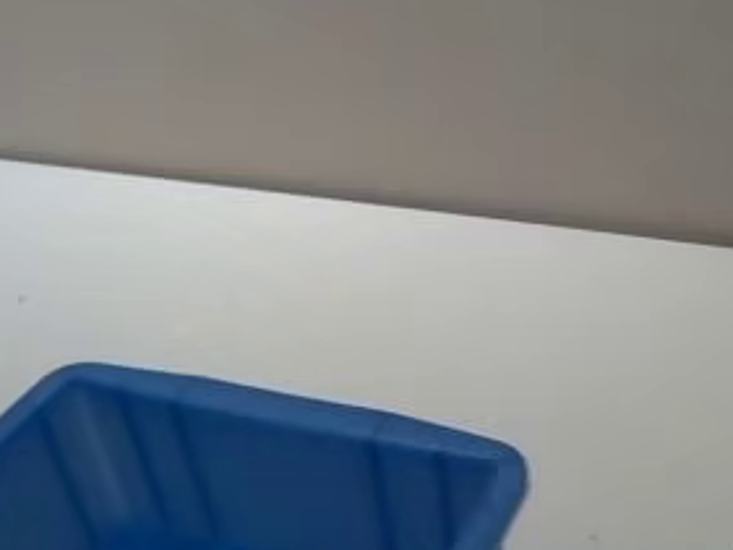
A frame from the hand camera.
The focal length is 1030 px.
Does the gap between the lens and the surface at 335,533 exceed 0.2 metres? Yes.
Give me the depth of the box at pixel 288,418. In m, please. 0.335 metres.
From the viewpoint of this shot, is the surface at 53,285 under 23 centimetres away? No.
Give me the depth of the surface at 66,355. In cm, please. 51.0 centimetres.
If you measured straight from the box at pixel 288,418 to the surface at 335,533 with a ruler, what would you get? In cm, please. 4.7 centimetres.
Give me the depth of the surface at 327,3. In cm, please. 54.6 centimetres.
